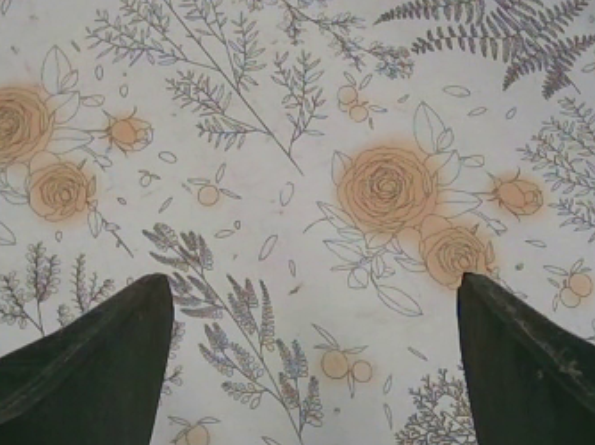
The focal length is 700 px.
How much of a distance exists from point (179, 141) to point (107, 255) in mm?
58

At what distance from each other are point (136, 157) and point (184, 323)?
7.7 centimetres

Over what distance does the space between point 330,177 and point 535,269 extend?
0.094 metres

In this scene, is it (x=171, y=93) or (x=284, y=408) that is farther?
(x=171, y=93)

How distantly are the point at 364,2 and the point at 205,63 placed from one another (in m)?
0.081

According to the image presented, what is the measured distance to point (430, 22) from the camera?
325mm

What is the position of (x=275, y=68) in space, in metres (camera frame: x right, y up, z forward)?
(-0.010, 0.071, 0.320)

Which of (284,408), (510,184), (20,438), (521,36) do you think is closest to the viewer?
(20,438)

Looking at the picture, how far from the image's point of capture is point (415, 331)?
28.2 centimetres

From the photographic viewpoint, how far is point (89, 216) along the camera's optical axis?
301 mm

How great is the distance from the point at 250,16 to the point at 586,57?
158 mm

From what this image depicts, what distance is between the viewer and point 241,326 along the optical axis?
0.936 ft

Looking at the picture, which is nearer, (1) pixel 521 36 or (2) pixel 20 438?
(2) pixel 20 438

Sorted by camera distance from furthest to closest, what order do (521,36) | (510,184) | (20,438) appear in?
1. (521,36)
2. (510,184)
3. (20,438)

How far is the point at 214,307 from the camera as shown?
288mm

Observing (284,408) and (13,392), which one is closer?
(13,392)

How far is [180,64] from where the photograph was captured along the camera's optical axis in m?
0.322

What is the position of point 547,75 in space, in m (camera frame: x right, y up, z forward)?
(0.115, 0.067, 0.315)

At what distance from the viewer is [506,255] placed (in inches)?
11.45

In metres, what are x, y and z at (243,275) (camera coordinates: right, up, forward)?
(-0.022, -0.022, 0.292)

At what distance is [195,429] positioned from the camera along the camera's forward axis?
0.274 m

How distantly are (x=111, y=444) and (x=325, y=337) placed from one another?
178 millimetres

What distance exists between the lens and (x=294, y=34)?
325 millimetres
